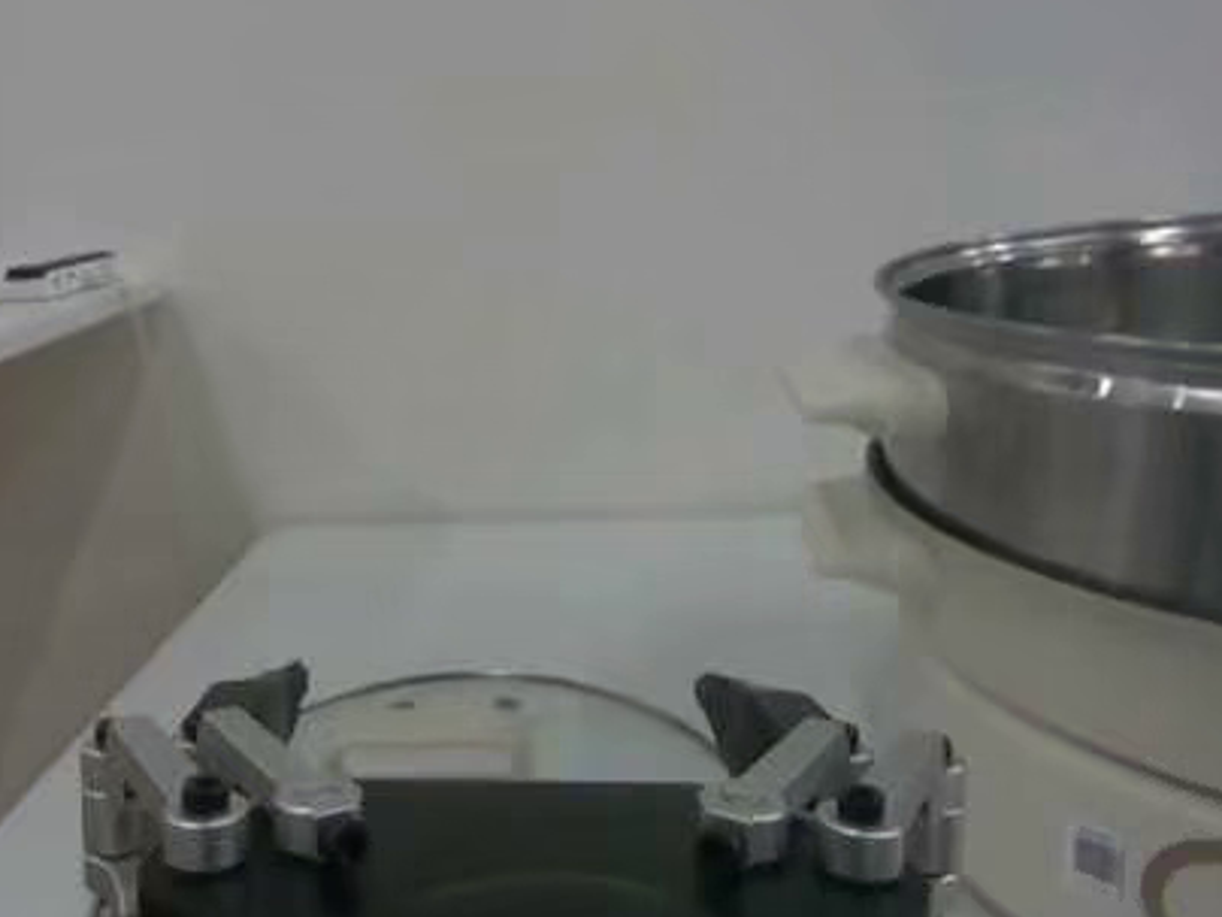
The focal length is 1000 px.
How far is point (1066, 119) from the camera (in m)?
0.63
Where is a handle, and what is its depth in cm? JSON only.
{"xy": [857, 385], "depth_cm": 34.7}
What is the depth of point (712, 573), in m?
0.65
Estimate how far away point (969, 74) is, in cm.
63.8
